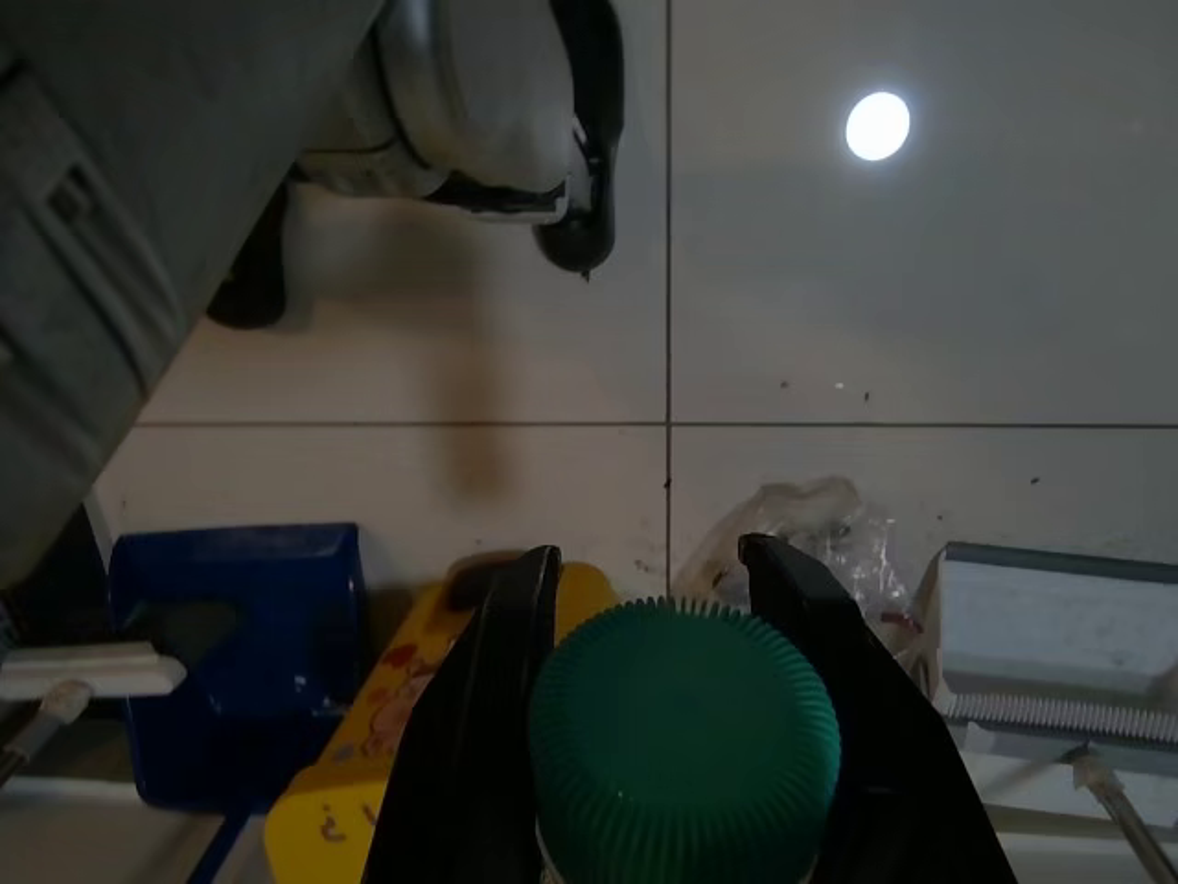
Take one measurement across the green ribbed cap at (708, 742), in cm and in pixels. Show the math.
Actual span ≈ 2.8 cm
Edge pixels: (531, 742), (838, 742)
Apparent span = 838 - 531 = 307 px
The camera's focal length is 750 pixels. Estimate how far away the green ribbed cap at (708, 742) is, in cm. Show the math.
Distance = focal length · actual span / apparent span = 750 · 2.8 / 307 = 6.8 cm
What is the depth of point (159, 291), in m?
0.127
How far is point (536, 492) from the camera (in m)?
0.652
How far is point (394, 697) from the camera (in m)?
0.552
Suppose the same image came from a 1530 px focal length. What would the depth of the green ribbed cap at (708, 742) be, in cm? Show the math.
Distance = focal length · actual span / apparent span = 1530 · 2.8 / 307 = 14.0 cm
